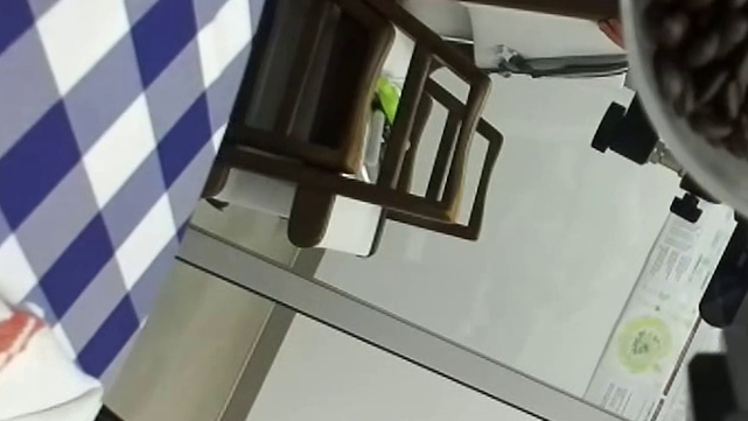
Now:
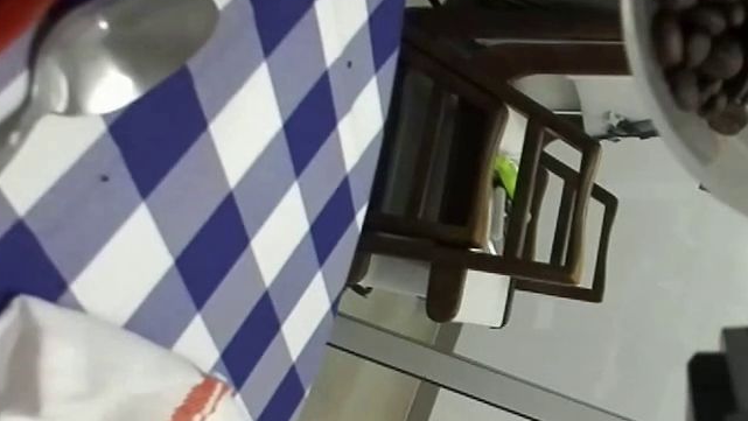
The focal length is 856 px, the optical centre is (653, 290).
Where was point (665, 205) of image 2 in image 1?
[550, 146]
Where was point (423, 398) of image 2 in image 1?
[276, 322]
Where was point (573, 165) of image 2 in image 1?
[460, 96]
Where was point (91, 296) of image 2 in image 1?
out of view
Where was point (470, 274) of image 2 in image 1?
[339, 200]
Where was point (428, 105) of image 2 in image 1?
[305, 13]
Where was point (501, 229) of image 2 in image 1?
[376, 154]
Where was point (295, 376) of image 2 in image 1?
[129, 306]
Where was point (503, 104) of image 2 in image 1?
[390, 23]
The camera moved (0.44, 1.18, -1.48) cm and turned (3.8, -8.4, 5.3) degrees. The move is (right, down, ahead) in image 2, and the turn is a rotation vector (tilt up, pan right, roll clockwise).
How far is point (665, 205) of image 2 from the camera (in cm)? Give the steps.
Same point in image 1: (550, 146)
Lens distortion: small
Without the rotation = (550, 146) rotated by (-3.8, 8.4, -5.3) degrees = (666, 209)
Parallax in y = 209 - 205 = 4 px, too small to triangulate
Depth ≈ 269.6 cm
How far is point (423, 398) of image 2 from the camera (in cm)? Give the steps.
Same point in image 1: (276, 322)
Lens distortion: small
Without the rotation = (276, 322) rotated by (-3.8, 8.4, -5.3) degrees = (423, 404)
Parallax in y = 404 - 398 = 6 px, too small to triangulate
Depth ≈ 268.5 cm
